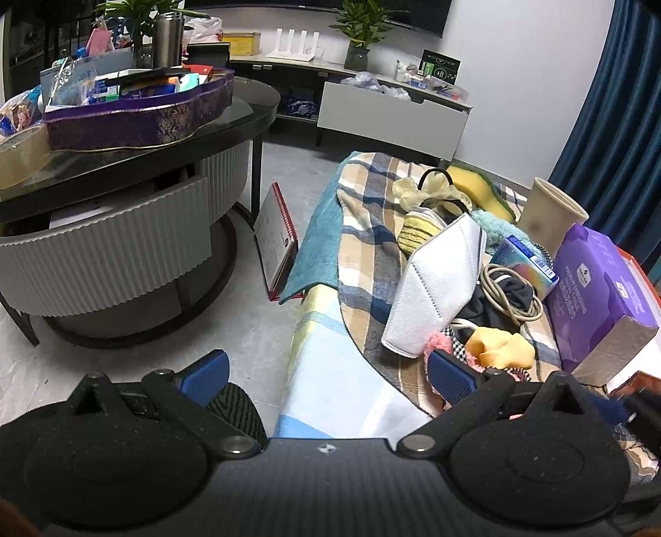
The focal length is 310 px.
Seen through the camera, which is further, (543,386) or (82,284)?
(82,284)

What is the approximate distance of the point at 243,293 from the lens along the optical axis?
0.756m

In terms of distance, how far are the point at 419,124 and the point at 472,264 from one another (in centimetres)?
114.1

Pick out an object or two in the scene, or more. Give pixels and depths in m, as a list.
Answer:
- white mask (436, 285): 0.199 m

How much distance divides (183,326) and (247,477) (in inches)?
27.18

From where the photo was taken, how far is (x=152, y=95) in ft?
0.849

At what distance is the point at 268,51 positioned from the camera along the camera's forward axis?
133.4 centimetres

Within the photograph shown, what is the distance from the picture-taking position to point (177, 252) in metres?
0.415

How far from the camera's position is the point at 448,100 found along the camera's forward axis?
1102 mm

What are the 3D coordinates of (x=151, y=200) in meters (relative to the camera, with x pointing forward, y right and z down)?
(0.333, -0.224, -0.102)

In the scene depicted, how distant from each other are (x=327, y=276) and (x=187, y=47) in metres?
0.702

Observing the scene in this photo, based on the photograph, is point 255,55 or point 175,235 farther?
point 255,55

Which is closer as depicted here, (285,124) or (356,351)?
(356,351)

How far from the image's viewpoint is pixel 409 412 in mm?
194

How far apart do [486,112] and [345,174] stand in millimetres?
1565

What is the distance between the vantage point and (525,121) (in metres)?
1.372

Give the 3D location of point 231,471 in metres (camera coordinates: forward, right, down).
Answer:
(0.050, -0.019, 0.037)

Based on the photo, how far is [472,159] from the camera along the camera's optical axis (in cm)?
164.4
